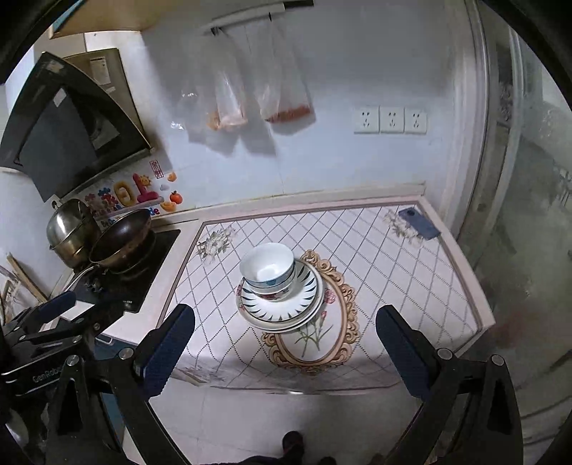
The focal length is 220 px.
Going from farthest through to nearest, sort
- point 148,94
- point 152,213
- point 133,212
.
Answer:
point 152,213 → point 133,212 → point 148,94

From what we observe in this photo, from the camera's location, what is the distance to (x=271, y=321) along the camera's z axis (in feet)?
1.424

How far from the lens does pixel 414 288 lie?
0.473 meters

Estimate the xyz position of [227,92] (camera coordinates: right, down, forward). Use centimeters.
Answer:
(-15.6, -40.0, 47.3)

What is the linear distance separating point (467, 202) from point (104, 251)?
1.363 meters

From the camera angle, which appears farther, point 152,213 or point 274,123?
point 152,213

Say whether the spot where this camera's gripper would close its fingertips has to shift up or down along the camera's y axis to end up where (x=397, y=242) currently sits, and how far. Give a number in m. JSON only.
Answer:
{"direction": "up", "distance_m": 0.040}

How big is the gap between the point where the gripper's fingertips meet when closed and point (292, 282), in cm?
33.8

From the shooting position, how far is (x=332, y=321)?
1.513 feet

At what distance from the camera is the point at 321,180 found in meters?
0.753

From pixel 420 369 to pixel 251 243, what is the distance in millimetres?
661

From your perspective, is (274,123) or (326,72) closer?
(326,72)

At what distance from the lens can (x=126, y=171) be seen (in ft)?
2.373

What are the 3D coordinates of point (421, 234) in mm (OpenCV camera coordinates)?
(416, -29, 593)

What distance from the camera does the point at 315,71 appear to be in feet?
1.607

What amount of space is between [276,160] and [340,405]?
115.3 cm

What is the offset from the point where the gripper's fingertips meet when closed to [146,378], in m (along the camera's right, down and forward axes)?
(-0.053, 0.014, -0.070)

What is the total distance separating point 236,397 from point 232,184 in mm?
1095

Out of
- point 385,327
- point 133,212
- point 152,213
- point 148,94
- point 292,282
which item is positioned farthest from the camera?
point 152,213

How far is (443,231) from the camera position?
0.586 metres

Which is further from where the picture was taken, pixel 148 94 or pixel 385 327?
pixel 148 94

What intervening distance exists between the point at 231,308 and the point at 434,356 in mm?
522

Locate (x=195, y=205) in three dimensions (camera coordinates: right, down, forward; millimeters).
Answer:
(-372, -158, 851)

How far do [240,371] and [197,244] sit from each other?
1.550 ft

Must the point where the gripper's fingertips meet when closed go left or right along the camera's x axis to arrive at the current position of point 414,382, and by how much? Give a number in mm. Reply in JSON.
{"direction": "right", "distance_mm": 51}

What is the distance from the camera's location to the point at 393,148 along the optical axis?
25.27 inches

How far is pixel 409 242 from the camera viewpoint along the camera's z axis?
58.6 cm
